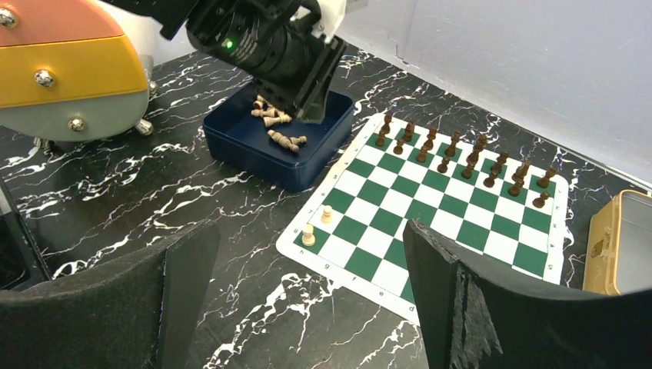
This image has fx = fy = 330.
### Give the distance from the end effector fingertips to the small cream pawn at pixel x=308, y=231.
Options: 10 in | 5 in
10 in

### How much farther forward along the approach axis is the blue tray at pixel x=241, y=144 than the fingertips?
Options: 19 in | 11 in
11 in

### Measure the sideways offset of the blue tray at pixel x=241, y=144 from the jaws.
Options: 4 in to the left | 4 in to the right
4 in to the left

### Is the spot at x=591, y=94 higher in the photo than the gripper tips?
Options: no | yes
yes

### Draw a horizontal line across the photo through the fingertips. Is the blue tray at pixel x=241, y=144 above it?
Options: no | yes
yes

